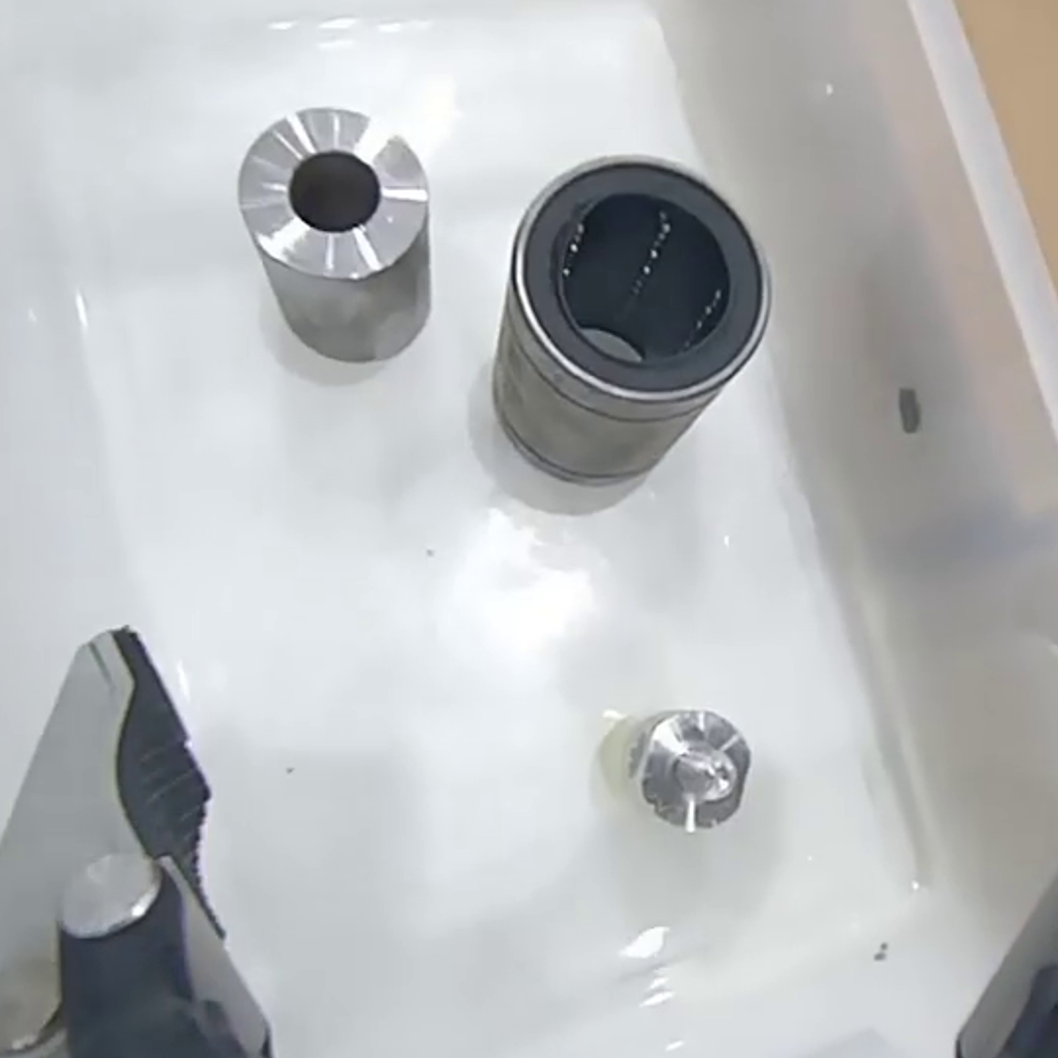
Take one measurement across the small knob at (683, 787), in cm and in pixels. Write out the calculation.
Physical size ≈ 2.6 cm
Endpoints: (683, 710), (683, 829)
Size in pixels = 829 − 710 = 119 px
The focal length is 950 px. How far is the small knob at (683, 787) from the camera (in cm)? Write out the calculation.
Depth = focal length × physical size ÷ size in pixels = 950 × 2.6 ÷ 119 = 20.8 cm
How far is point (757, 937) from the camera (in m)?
0.240
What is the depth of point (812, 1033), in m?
0.238
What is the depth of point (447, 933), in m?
0.227
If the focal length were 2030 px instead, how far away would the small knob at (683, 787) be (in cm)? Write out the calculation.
Depth = focal length × physical size ÷ size in pixels = 2030 × 2.6 ÷ 119 = 44.4 cm
